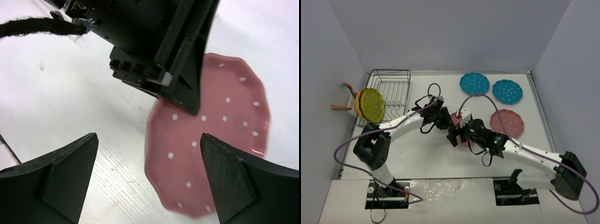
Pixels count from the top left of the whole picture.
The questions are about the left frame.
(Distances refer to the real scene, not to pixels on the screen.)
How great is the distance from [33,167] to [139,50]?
10.6 centimetres

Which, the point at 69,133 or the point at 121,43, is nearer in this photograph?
the point at 121,43

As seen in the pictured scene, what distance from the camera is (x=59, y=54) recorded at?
0.365 metres

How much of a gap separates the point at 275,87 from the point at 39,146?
0.405 meters

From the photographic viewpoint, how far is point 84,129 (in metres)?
0.315

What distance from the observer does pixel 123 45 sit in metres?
0.138

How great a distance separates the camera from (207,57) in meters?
0.234

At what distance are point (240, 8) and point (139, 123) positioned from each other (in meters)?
0.285

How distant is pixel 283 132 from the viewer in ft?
0.895

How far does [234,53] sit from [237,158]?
0.279 metres

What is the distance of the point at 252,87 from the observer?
0.257 metres

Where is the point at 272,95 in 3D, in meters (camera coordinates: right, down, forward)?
(0.197, -0.024, 0.289)

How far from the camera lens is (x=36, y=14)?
1.323ft

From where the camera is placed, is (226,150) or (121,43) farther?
(121,43)

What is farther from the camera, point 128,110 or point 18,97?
point 18,97

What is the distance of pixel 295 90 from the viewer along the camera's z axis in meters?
0.287

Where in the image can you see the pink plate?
(187,161)

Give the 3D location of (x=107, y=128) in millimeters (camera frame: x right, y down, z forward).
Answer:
(-68, 30, 310)
